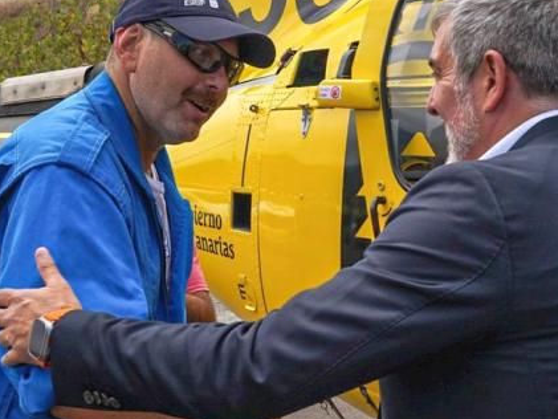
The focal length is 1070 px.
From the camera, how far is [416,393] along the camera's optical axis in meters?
1.58

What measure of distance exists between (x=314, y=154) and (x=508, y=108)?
1933mm

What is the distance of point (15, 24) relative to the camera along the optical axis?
3462 centimetres

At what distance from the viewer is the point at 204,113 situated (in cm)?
217

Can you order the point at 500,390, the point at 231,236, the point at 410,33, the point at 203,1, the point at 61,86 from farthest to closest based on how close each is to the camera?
the point at 61,86
the point at 231,236
the point at 410,33
the point at 203,1
the point at 500,390

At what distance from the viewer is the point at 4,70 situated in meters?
19.6

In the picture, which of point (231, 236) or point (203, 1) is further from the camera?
point (231, 236)

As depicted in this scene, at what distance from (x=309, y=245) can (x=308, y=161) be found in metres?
0.29

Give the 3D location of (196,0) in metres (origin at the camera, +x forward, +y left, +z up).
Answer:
(2.13, 0.16, 0.42)

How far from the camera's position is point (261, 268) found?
3877 millimetres

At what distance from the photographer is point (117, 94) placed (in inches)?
84.6

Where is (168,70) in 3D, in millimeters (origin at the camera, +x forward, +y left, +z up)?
(2125, 219, 276)

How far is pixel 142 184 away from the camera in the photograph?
2.05 metres

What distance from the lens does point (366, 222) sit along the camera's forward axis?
337 centimetres

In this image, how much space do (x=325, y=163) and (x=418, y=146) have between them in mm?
401

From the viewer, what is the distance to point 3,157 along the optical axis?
1971 mm

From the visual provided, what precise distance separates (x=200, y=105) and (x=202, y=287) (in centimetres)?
89

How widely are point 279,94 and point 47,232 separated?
7.14ft

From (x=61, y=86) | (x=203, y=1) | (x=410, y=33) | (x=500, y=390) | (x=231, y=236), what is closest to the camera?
(x=500, y=390)

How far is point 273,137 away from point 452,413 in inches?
92.9

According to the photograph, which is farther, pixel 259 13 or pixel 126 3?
pixel 259 13

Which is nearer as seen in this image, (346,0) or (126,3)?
(126,3)

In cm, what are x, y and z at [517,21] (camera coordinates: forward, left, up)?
(164, -37, 29)
